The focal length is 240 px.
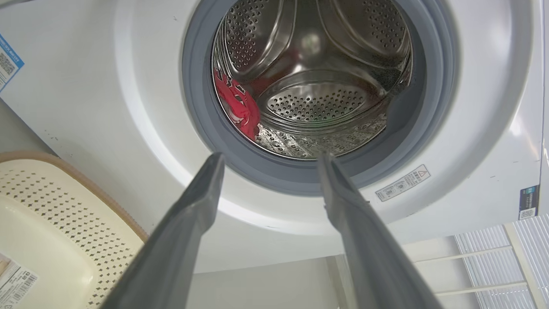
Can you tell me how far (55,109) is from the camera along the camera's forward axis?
0.37 metres

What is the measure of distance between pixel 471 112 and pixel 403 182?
13.0cm

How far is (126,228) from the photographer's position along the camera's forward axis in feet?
1.31

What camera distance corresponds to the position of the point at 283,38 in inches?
24.21

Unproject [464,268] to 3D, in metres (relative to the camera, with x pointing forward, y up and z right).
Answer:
(1.810, -0.884, 1.461)

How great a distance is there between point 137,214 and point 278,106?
468 mm

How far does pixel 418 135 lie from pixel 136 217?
53.5 cm

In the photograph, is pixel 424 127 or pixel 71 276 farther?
pixel 71 276

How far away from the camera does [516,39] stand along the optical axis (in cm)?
22.7

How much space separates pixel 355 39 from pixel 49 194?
2.286 ft

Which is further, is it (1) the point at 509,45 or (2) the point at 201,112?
(2) the point at 201,112

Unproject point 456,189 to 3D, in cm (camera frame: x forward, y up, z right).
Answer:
(33.0, -4.9, 25.4)

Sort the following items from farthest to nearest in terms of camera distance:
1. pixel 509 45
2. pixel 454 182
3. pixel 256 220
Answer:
pixel 256 220, pixel 454 182, pixel 509 45

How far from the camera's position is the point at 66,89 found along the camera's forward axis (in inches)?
13.37

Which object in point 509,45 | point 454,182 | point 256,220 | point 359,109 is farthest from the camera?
point 359,109

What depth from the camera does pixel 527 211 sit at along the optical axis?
1.096 ft

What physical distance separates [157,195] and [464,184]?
0.49 meters

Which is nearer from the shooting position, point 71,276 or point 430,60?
point 430,60

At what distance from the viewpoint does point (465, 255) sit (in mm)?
1789

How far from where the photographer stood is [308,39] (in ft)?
2.00

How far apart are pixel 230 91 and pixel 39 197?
1.186ft

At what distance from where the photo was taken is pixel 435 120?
0.29m

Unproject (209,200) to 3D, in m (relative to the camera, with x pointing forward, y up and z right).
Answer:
(0.088, -0.017, -0.024)
